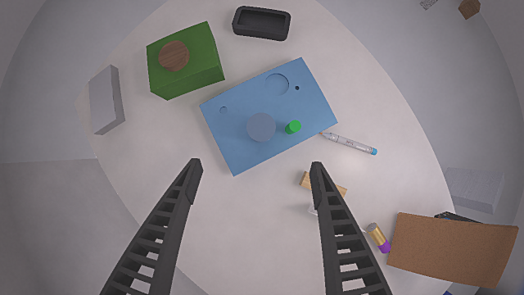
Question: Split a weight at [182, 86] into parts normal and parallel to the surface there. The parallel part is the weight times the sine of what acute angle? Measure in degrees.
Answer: 90°

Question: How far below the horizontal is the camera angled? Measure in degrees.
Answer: 89°

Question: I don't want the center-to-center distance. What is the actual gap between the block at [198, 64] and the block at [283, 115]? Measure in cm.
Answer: 2.4cm

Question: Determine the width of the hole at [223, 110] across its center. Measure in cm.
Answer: 1.1cm

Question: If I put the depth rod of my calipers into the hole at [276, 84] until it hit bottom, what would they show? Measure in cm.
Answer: 0.4cm

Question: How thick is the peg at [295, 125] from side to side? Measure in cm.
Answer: 1.4cm

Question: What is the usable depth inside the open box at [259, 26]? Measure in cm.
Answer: 1.0cm

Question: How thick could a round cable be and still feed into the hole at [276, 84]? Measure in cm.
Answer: 3.4cm

